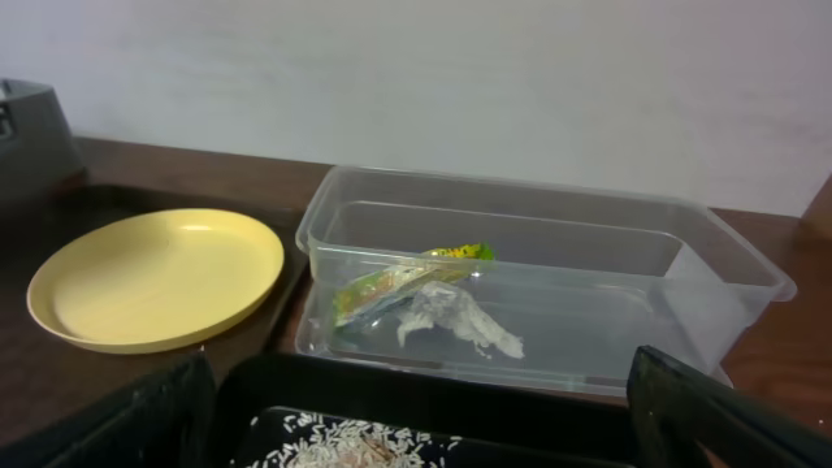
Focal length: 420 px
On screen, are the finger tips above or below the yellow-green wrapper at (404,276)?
Below.
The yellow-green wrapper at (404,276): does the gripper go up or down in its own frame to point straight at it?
Down.
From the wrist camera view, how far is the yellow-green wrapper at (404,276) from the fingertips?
Approx. 185 millimeters.
